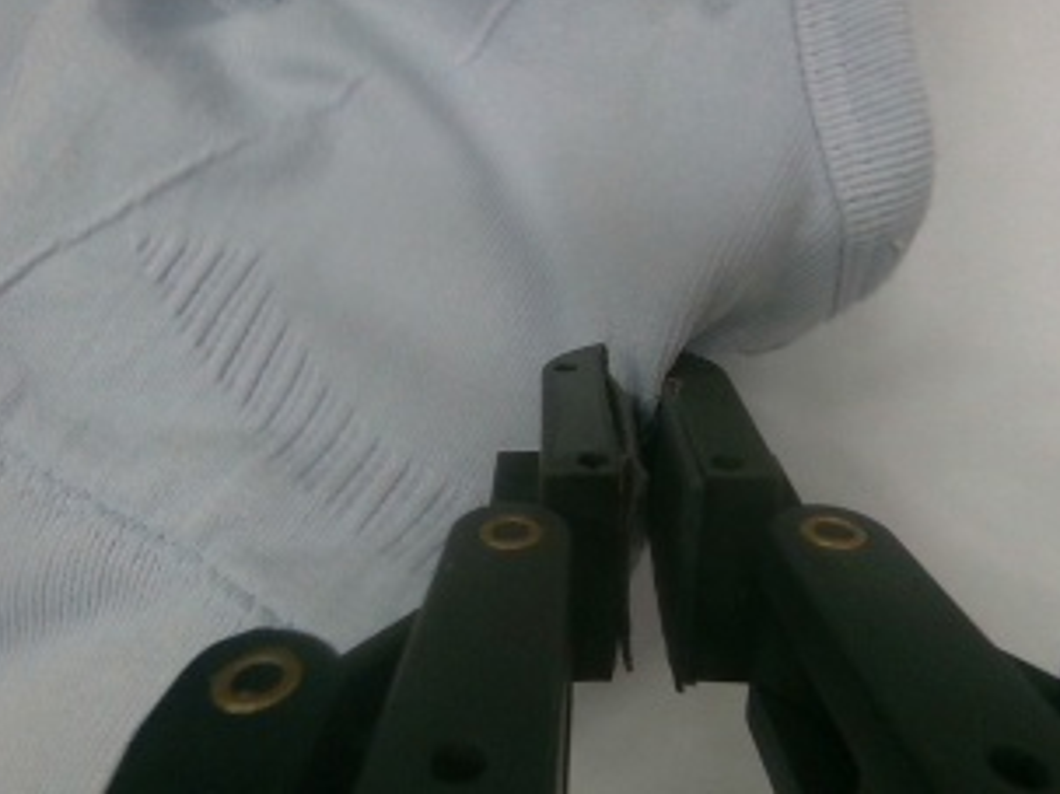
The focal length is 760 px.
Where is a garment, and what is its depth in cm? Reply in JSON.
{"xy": [239, 197], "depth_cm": 14.2}
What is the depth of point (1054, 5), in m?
0.174
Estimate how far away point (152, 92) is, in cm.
16.3
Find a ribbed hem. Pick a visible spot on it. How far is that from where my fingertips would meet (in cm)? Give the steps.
Where the fingertips would meet: at (611, 418), depth ≈ 11.2 cm
Ribbed hem: at (858, 68), depth ≈ 8.9 cm
Ahead = object depth − fingertip depth = 8.9 − 11.2 = -2.3 cm
Right of the fingertips ≈ 2.7 cm
Down from the fingertips ≈ -4.2 cm
Total distance = √(ahead² + right² + down²) = √((-2.3)² + 2.7² + (-4.2)²) = 5.5 cm
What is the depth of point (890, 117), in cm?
8.8
